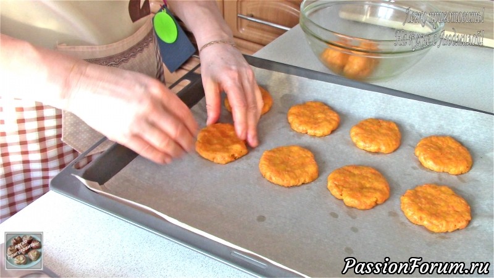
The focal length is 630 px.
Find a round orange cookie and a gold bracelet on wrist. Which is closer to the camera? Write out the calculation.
Round orange cookie: pixel (436, 208), depth: about 73.6 cm
Gold bracelet on wrist: pixel (215, 43), depth: about 82.9 cm
Comparison: 73.6 < 82.9
Closer: round orange cookie
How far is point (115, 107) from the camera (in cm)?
64.0
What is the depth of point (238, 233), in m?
0.70
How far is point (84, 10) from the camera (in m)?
0.77
